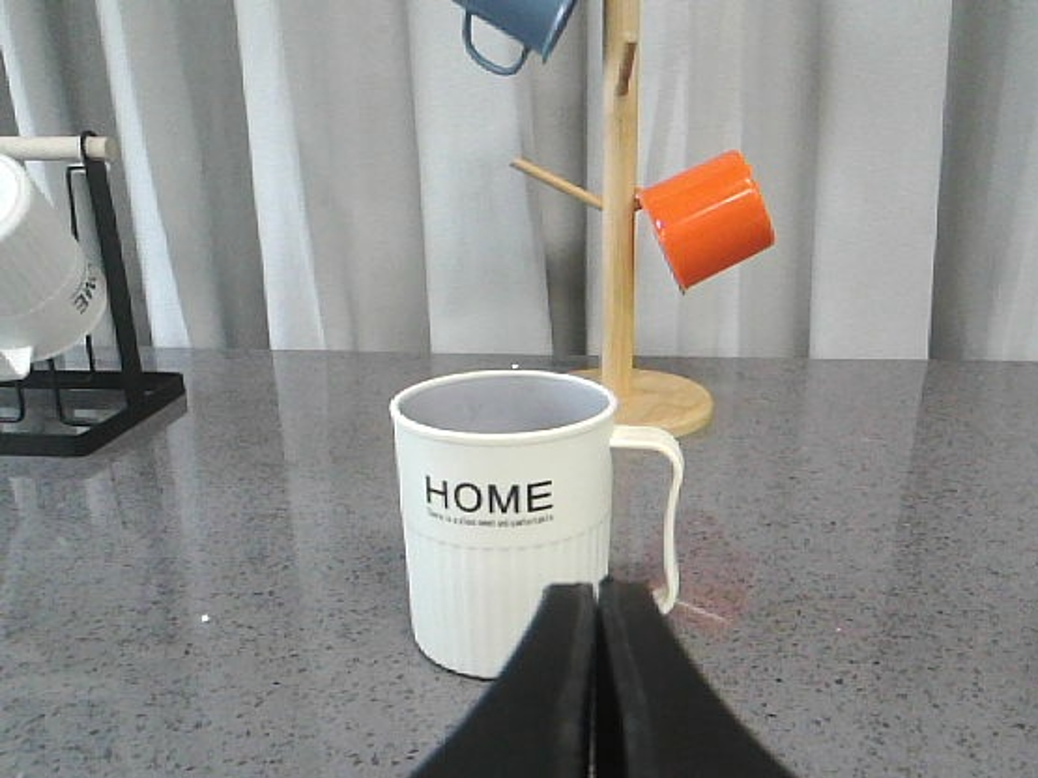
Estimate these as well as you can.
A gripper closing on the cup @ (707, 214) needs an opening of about 6.8cm.
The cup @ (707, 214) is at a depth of 55.9cm.
